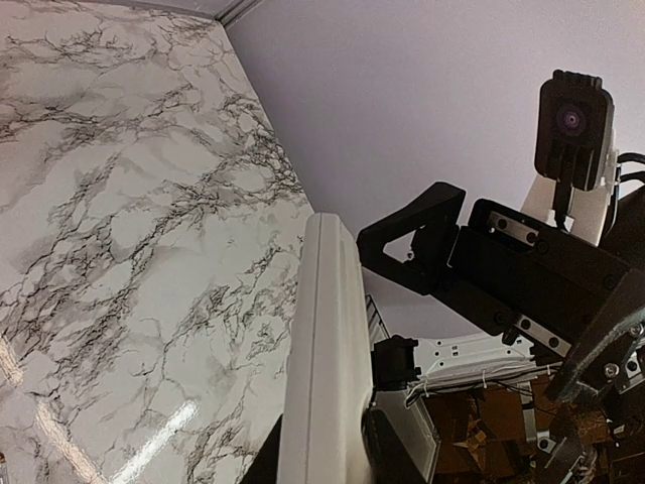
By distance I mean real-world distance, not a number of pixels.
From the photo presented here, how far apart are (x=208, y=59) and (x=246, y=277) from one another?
0.410 meters

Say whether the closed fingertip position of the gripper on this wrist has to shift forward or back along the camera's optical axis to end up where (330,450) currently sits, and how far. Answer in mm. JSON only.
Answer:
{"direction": "back", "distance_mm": 35}

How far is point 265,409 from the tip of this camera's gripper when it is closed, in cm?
38.5

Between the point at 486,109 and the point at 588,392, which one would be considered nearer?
the point at 588,392

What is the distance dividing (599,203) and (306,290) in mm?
156

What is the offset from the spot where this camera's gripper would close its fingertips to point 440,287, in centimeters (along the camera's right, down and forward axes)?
(6.6, -3.0, 10.2)

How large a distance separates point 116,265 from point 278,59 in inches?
21.39

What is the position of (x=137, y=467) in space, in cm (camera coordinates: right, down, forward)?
(-19.2, 21.9, 25.6)

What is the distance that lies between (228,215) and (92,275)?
231 millimetres

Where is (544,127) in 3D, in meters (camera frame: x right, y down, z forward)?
(0.104, -0.058, 0.134)

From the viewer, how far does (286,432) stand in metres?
0.063

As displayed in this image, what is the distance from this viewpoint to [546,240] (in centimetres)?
14.7

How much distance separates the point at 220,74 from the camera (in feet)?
1.833

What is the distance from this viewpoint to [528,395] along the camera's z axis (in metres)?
0.681

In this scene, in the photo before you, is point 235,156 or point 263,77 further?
point 263,77

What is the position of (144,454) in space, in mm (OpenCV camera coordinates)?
(-188, 209, 269)

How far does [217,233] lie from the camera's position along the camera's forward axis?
1.496ft

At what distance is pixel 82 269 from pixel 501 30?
719mm

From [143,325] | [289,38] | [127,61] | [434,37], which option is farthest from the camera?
[289,38]

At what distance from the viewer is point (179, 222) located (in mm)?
407

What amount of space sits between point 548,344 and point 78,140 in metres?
0.467

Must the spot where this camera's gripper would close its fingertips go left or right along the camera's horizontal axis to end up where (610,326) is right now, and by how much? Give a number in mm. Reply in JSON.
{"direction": "right", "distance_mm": 94}

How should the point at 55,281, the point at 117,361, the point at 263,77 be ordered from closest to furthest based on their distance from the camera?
the point at 55,281, the point at 117,361, the point at 263,77

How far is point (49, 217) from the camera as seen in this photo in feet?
0.857

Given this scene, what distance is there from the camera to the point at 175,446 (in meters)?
0.302

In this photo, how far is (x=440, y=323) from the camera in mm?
753

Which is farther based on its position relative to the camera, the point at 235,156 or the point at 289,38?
the point at 289,38
